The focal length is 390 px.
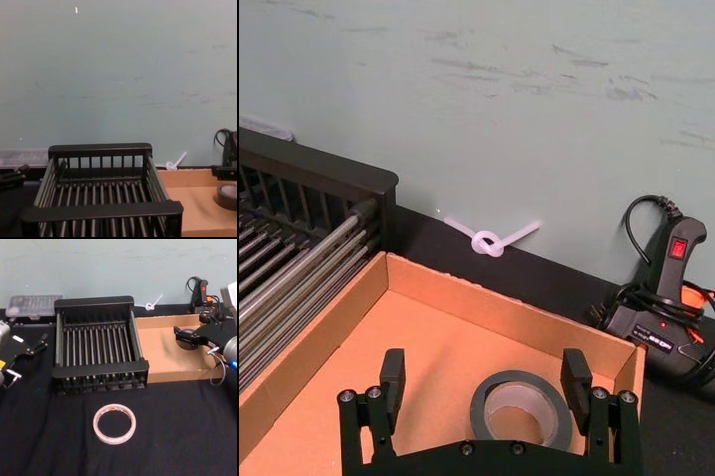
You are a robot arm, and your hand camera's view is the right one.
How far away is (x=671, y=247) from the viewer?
27.6 cm

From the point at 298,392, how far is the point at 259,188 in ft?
0.72

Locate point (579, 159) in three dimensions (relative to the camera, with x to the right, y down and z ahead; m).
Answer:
(0.080, -0.061, 0.306)

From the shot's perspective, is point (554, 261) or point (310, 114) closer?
point (554, 261)

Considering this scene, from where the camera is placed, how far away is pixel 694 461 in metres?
0.24

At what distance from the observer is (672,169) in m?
0.28

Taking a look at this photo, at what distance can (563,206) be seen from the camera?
0.34m

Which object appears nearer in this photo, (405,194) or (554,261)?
(554,261)

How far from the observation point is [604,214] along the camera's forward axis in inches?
12.67

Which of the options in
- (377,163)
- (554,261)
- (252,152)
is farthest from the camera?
(377,163)

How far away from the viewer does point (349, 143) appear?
1.351 ft

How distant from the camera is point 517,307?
28.2 cm

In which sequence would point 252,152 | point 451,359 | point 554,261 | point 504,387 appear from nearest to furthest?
point 504,387, point 451,359, point 252,152, point 554,261

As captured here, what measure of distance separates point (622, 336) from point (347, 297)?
0.635ft

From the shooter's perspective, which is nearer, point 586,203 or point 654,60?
point 654,60

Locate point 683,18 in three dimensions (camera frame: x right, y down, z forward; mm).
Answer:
(120, -127, 228)

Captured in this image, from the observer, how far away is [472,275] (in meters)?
0.35

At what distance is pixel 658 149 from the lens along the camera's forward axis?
0.27m

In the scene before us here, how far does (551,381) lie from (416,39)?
0.28 metres

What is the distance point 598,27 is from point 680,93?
6.7cm

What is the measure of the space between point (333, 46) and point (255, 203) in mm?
163

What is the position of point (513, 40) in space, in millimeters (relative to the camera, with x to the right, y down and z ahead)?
(26, -140, 279)

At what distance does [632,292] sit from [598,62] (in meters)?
0.16
